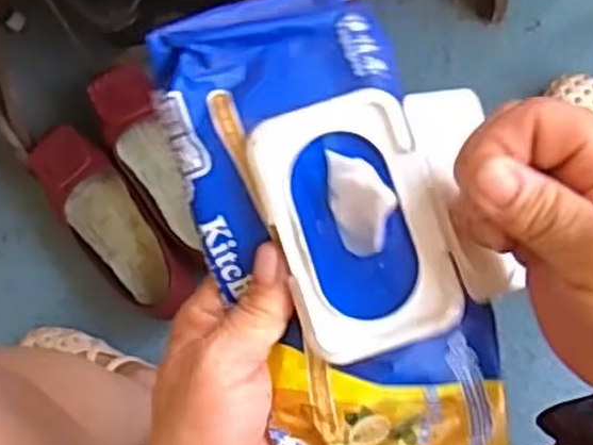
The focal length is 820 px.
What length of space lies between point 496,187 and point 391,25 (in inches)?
26.16

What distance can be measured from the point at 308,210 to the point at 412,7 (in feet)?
2.11

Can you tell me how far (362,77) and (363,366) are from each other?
4.51 inches

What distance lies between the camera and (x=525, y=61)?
35.84 inches

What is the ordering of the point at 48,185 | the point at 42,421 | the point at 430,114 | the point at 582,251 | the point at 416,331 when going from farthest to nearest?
the point at 48,185
the point at 42,421
the point at 430,114
the point at 416,331
the point at 582,251

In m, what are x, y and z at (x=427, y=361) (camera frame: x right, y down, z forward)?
(0.052, 0.055, 0.318)

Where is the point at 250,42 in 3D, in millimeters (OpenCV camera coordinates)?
(-18, -72, 330)

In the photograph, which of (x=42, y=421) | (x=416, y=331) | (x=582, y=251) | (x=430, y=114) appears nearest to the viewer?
(x=582, y=251)

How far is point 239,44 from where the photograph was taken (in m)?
0.33

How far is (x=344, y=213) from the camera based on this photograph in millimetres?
310

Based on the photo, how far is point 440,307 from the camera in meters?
0.31

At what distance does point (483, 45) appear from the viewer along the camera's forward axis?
2.996 ft

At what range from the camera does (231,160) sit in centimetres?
32.7

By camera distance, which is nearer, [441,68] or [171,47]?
[171,47]

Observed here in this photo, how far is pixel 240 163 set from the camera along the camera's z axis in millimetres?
322

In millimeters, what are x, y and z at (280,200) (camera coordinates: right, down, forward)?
(-6, -8, 315)

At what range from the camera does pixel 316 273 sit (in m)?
0.32

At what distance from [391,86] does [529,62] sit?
63.2cm

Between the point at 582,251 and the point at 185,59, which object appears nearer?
the point at 582,251

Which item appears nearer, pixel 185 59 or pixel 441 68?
pixel 185 59

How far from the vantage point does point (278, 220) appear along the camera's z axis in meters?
0.32

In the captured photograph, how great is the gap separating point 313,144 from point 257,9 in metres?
0.07

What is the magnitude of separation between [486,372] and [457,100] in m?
0.12
